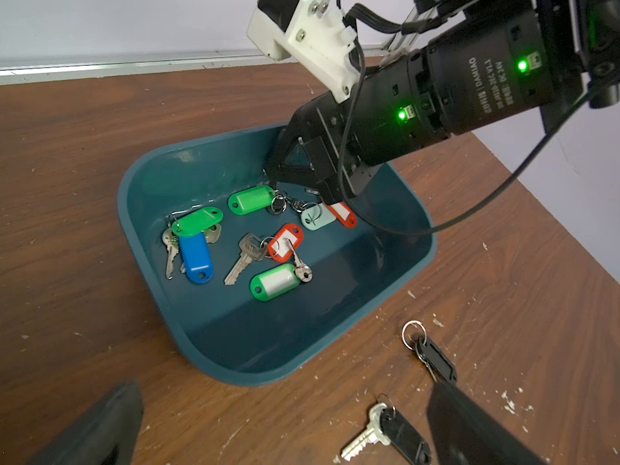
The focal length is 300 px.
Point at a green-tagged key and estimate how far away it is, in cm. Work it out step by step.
Position in the image: (189, 225)
Endpoints: (174, 233), (221, 210)
Span in pixels = √((221 − 174)² + (233 − 210)²) = 52 px
Actual span ≈ 4.7 cm
Distance from the camera = focal length × actual span / span in pixels = 300 × 4.7 / 52 = 27.1 cm
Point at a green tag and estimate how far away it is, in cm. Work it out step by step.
Position in the image: (270, 283)
Endpoints: (252, 292), (294, 274)
Span in pixels = √((294 − 252)² + (292 − 274)²) = 46 px
Actual span ≈ 4.1 cm
Distance from the camera = focal length × actual span / span in pixels = 300 × 4.1 / 46 = 26.7 cm
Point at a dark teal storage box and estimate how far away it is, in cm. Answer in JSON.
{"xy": [246, 340], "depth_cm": 23.7}
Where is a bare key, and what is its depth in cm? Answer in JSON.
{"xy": [252, 246], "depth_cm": 28.0}
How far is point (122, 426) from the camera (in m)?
0.080
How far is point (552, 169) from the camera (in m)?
0.539
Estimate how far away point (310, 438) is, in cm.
21.8
